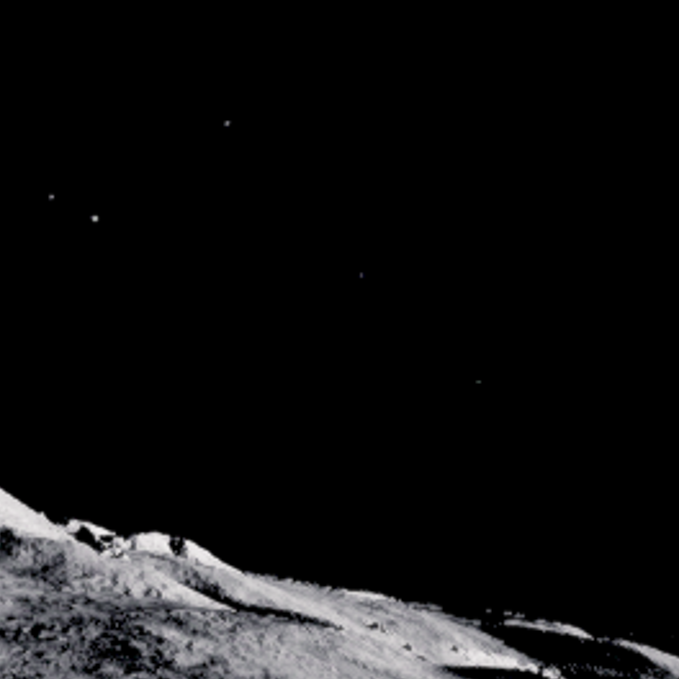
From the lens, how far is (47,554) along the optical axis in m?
54.1

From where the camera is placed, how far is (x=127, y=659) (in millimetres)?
24701

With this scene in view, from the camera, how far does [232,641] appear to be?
1313 inches

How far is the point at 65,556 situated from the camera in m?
55.0

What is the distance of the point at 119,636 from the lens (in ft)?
93.4

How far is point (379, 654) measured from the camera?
42030 millimetres

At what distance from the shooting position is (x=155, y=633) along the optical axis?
31.1 metres

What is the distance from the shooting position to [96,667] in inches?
899

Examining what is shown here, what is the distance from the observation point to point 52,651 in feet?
78.3
